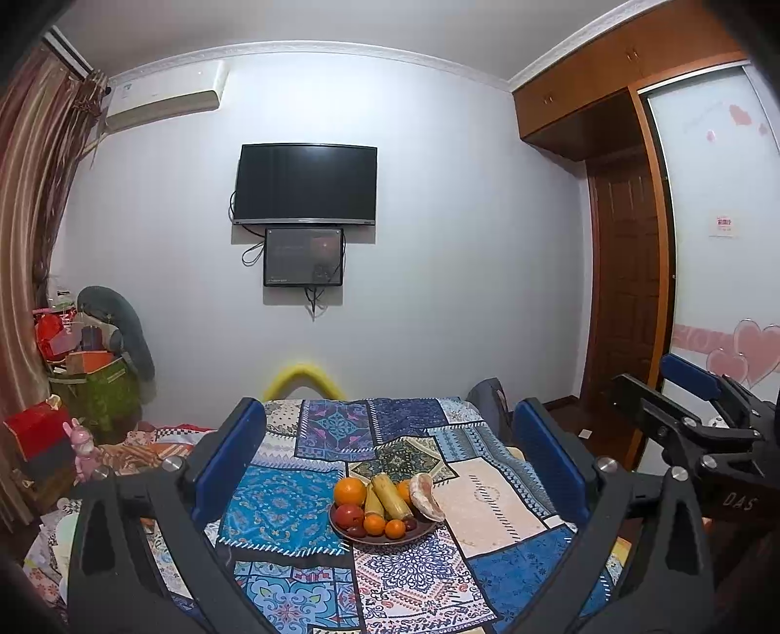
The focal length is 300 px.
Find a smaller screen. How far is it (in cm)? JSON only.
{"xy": [303, 257], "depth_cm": 138.9}
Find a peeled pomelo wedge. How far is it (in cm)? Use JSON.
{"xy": [423, 496], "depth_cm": 43.7}
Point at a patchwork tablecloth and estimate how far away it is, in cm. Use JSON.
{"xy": [288, 507], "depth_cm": 44.4}
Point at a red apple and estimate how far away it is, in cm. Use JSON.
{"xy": [349, 516], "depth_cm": 40.2}
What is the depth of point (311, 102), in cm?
134.9
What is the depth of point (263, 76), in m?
1.24
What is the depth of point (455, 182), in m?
1.63
